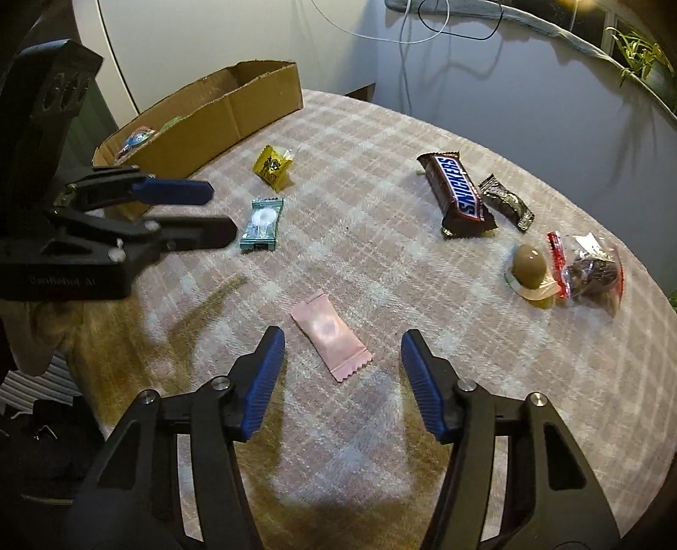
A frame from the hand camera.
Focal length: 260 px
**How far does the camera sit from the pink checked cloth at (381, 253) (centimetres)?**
16.2 cm.

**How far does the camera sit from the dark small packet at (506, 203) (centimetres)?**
16.7 cm.

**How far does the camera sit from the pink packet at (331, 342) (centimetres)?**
13.1 cm.

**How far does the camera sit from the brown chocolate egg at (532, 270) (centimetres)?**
13.4 cm.

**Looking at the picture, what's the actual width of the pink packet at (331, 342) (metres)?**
0.021 m.

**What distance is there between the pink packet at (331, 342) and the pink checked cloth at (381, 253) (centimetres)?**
6.4 cm.

